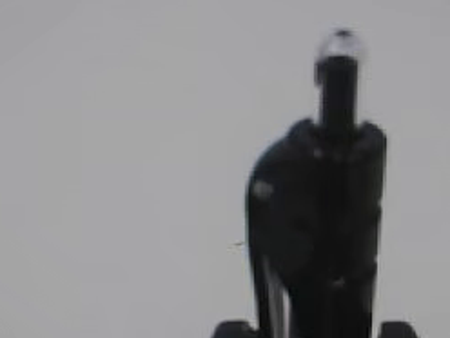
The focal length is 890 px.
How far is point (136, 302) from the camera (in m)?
0.431
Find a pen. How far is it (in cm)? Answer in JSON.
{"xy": [316, 182], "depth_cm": 10.1}
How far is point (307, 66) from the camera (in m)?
0.653
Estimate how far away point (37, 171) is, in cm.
52.5
